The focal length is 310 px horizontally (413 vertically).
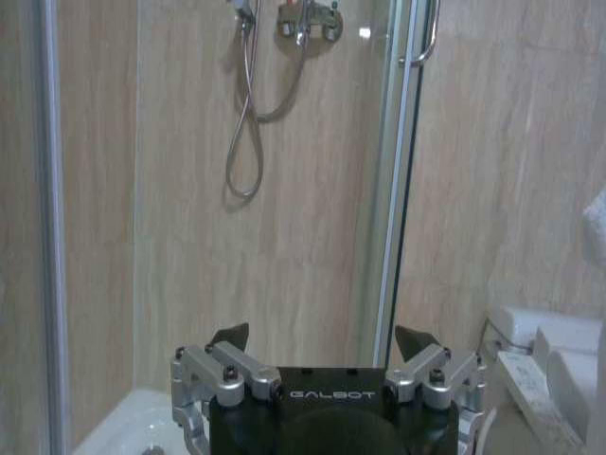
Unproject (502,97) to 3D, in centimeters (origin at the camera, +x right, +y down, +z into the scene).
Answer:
(60.4, -31.2, 95.3)

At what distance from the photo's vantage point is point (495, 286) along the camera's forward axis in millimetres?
989

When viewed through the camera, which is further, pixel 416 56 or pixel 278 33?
pixel 278 33

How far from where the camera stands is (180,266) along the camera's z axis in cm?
104.1

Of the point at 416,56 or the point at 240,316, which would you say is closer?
the point at 416,56

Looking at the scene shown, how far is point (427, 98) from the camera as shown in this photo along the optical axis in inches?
37.39

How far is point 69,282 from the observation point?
754mm

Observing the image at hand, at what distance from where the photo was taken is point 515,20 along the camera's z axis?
0.94 metres

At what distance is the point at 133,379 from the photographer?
3.563 ft

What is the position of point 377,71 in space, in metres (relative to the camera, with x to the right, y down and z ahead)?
(0.208, -0.356, 0.917)

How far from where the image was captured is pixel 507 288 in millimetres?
989

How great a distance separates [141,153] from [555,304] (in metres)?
1.40

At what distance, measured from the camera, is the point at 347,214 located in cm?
99.7

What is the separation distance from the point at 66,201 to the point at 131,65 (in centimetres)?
42.4

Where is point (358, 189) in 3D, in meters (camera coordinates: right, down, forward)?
(0.164, -0.102, 0.993)

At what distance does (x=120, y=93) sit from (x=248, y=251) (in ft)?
1.75

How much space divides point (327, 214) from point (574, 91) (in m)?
0.80

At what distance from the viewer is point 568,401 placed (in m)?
0.67

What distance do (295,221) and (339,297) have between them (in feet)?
0.77

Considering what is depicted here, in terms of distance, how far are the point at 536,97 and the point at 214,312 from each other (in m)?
1.15
